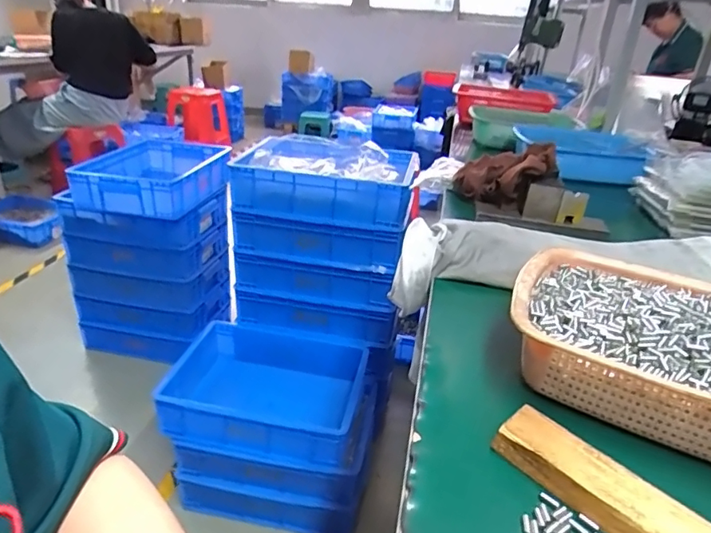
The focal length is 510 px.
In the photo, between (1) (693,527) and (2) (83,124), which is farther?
(2) (83,124)

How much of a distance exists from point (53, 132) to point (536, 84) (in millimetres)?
2158

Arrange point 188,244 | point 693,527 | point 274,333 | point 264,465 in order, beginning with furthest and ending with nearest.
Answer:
point 188,244
point 274,333
point 264,465
point 693,527

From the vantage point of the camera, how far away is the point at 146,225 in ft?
4.684

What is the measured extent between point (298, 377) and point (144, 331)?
0.583 m

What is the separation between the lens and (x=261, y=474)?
106.9cm

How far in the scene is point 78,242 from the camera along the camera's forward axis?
57.35 inches

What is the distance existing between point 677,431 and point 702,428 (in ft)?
0.055

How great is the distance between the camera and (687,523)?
318 mm

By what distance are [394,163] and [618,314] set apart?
3.003 ft

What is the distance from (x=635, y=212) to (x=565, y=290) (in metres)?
0.550

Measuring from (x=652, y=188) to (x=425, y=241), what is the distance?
19.18 inches

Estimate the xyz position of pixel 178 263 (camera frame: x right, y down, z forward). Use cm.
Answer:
(-50.4, -0.8, 145.8)

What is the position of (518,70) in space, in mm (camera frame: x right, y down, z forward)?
(824, -992, 2592)

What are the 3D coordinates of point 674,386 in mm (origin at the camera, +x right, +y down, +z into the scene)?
(229, 86, 367)

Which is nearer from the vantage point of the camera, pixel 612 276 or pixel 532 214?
pixel 612 276

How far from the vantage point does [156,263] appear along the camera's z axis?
146.4 centimetres

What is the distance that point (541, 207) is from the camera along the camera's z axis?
824 mm

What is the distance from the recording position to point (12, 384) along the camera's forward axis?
0.234 metres

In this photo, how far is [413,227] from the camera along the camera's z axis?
26.76 inches

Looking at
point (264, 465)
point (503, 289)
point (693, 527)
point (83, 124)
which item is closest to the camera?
point (693, 527)

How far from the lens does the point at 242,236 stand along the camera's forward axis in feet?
3.915

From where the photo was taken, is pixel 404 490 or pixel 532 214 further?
pixel 532 214
